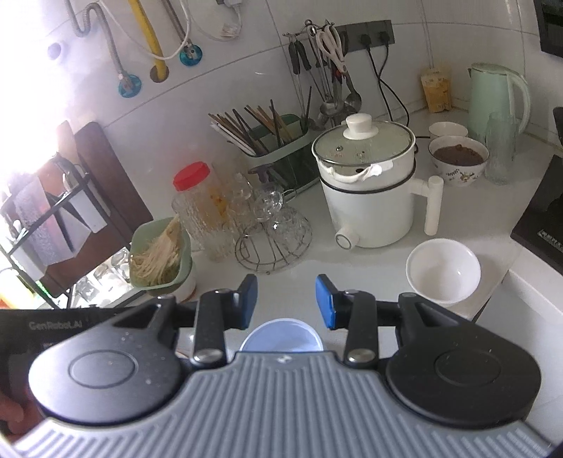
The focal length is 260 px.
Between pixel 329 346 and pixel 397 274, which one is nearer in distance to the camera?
pixel 329 346

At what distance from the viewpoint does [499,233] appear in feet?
1.239

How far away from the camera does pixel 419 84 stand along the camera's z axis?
0.809m

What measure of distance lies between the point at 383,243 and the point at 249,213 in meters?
0.270

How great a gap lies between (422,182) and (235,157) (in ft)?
1.352

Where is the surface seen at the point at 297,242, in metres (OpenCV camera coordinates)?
(0.025, 0.054, 0.527)

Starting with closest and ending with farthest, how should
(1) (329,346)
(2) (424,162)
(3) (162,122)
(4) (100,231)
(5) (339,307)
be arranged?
(5) (339,307) < (1) (329,346) < (4) (100,231) < (3) (162,122) < (2) (424,162)

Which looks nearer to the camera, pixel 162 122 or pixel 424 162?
pixel 162 122

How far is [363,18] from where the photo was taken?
608 mm

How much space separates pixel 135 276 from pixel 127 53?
48.2cm

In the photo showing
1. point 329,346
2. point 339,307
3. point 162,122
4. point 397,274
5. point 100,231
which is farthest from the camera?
point 162,122

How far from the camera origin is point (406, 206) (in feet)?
1.344

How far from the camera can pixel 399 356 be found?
0.052 m

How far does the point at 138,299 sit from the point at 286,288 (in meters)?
0.369

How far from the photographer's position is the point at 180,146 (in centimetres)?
58.4

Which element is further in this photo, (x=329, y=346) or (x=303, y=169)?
(x=303, y=169)

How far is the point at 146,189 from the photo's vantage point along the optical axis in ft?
1.932

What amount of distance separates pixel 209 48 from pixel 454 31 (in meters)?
0.846

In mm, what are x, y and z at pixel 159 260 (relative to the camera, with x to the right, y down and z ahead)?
(-227, 79, 426)

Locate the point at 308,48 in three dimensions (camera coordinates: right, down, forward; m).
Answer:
(0.055, -0.408, 0.540)

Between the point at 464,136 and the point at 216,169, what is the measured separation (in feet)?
2.119

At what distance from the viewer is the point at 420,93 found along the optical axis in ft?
2.724

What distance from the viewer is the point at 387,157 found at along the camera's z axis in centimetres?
34.5
